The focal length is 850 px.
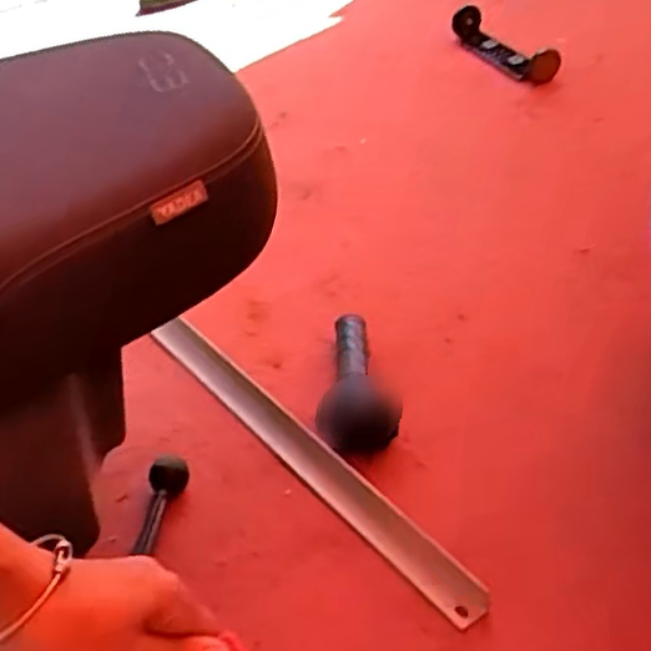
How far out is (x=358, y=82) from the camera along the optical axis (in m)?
1.403

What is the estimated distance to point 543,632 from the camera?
712 mm

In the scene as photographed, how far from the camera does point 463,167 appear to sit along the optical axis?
1.211m

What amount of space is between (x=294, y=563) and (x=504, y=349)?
0.344 meters

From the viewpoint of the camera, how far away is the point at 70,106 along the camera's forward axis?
72.1 cm

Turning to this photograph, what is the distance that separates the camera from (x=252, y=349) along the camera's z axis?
1003 mm

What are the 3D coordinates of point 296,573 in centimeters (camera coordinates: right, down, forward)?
(-2.6, 22.2, 77.0)

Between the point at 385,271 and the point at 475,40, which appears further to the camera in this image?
the point at 475,40

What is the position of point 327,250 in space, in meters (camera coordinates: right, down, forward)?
(0.002, -0.099, 1.114)

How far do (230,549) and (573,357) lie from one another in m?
0.419

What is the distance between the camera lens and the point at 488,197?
1163mm

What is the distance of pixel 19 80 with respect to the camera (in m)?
0.723

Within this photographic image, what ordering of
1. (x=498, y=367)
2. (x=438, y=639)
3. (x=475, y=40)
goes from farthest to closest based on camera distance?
1. (x=475, y=40)
2. (x=498, y=367)
3. (x=438, y=639)

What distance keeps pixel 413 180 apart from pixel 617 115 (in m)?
0.308

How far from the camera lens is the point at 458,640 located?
70.7 centimetres

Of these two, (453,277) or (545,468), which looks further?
(453,277)

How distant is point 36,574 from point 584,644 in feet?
1.701

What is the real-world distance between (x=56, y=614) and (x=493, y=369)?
66.1cm

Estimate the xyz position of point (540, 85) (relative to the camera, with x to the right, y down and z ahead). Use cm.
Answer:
(32.8, -36.6, 129.6)

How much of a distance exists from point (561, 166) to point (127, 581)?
95.8 centimetres

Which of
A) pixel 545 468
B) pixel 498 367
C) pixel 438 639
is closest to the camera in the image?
pixel 438 639

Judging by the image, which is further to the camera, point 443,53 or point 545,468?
point 443,53

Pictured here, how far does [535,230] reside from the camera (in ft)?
3.633
